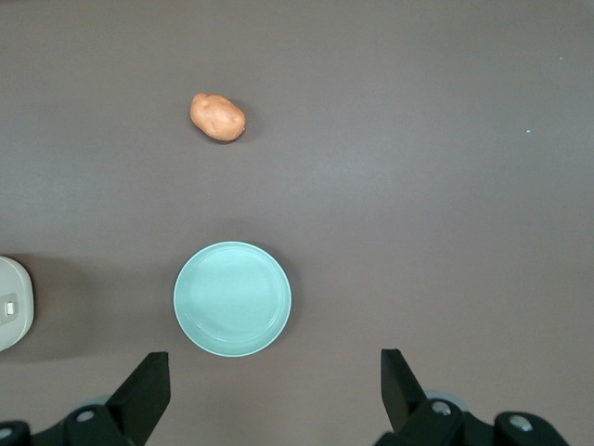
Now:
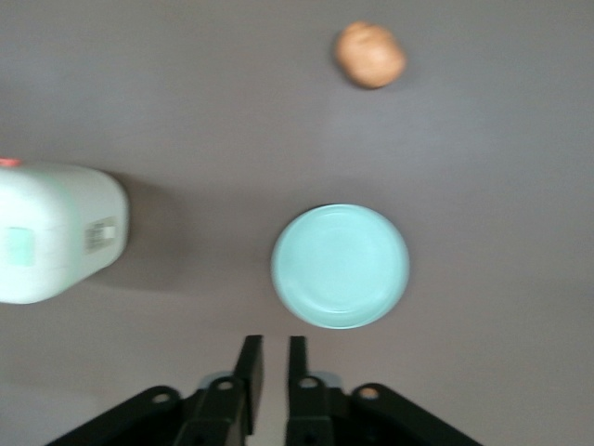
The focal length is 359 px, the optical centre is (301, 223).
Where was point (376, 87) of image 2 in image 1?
[231, 141]
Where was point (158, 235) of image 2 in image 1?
[65, 304]
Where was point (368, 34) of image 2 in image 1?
[207, 102]
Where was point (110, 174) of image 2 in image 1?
[10, 256]
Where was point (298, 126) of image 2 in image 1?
[174, 184]
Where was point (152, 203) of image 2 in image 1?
[56, 275]
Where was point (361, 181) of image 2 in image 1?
[238, 220]
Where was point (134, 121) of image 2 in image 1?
[28, 206]
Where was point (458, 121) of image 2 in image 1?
[307, 154]
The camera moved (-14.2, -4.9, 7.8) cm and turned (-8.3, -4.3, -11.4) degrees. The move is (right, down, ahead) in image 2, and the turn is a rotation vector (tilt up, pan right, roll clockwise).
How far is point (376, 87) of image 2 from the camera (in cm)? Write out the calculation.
In image 1: (231, 141)
Lens distortion: small
With the camera's turn undone = (231, 141) rotated by (8.3, 4.3, 11.4) degrees = (279, 75)
Parallax in x = 279 - 376 = -97 px
Pixels from centre = 279 - 301 = -22 px
Depth = (focal length · move right - pixels from centre · move ahead) / parallax = (359 · (-14.2) - (-22) · 7.8) / (-97) = (-5097.8 - (-171.6)) / (-97) = -4926.2 / (-97) = 50.8 cm
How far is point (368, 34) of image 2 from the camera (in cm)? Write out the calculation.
In image 1: (207, 102)
Lens distortion: small
With the camera's turn undone = (207, 102) rotated by (8.3, 4.3, 11.4) degrees = (262, 28)
Parallax in x = 262 - 368 = -106 px
Pixels from centre = 262 - 301 = -39 px
Depth = (focal length · move right - pixels from centre · move ahead) / parallax = (359 · (-14.2) - (-39) · 7.8) / (-106) = (-5097.8 - (-304.2)) / (-106) = -4793.6 / (-106) = 45.2 cm
